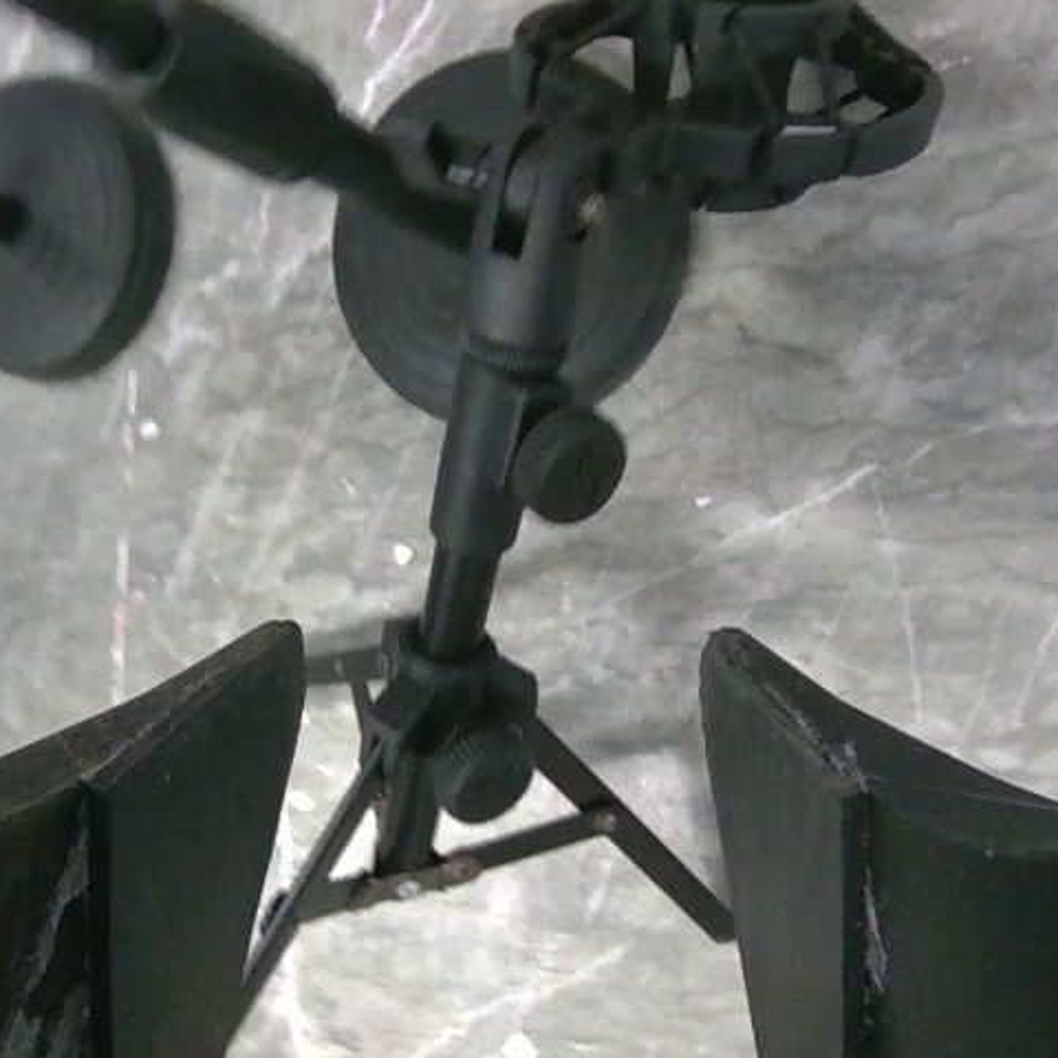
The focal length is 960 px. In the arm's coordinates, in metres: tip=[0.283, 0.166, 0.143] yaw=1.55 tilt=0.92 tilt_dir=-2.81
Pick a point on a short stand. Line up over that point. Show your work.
Short stand: at (461, 743)
Spot straight below the gripper: (711, 578)
Offset right in the image ≈ -0.032 m
Offset up in the image ≈ -0.030 m
Image right, in the arm's axes = (cos(yaw), sin(yaw)) = (cos(1.55), sin(1.55)) = (0.021, 1.000)
Image up, in the arm's axes = (-sin(yaw), cos(yaw)) = (-1.000, 0.021)
Move = offset right × image right + offset up × image up = -0.032 × (0.021, 1.000) + (-0.030) × (-1.000, 0.021) = (0.029, -0.033) m
New position = tip + move = (0.283, 0.166) + (0.029, -0.033) = (0.312, 0.133) m
Length of the move = √(0.029² + (-0.033)²) = 0.044 m
Lined up before moving (within 0.02 m)? 0.044 ≥ 0.02, so no
